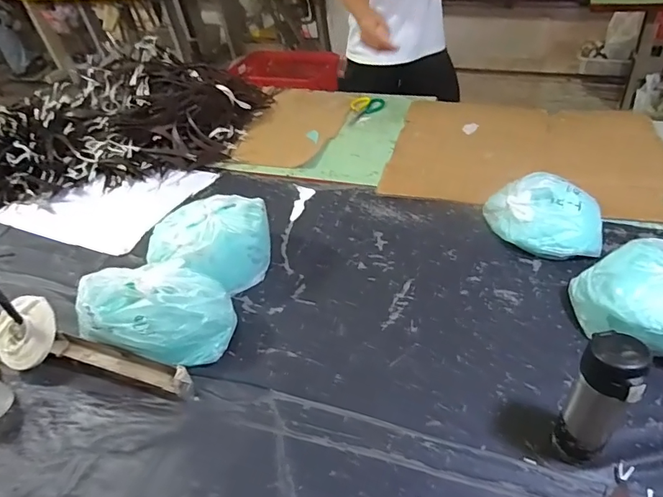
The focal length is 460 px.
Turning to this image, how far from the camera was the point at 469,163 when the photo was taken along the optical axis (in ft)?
4.17

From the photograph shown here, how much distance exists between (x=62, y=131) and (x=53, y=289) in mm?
525

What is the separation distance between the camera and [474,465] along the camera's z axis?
629 mm

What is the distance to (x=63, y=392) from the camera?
835 mm

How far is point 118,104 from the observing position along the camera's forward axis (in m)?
1.47

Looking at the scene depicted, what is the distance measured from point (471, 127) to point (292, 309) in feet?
2.90

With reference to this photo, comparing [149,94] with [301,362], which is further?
[149,94]

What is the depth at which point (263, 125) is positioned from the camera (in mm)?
1541

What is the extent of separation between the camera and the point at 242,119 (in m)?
1.59

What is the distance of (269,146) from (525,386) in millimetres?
1018

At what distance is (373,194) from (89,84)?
3.124ft

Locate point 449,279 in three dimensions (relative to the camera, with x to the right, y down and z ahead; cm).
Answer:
(23.8, 6.2, 91.1)

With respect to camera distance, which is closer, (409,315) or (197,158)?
(409,315)

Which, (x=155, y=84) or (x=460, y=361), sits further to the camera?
(x=155, y=84)

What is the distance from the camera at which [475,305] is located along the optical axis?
2.807ft

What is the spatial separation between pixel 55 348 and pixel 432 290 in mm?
680

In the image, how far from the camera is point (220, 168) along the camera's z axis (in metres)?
1.38

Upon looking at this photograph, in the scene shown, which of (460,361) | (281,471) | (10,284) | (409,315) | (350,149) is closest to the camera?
(281,471)

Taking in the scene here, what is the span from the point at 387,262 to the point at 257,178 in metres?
0.51

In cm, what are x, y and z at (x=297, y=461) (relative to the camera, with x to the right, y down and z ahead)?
(-4.7, 30.7, 67.3)

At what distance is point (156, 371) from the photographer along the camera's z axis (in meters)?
0.79

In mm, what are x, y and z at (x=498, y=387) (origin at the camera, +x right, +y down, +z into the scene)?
(268, 222, 720)

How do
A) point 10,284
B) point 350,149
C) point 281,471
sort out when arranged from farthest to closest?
point 350,149, point 10,284, point 281,471
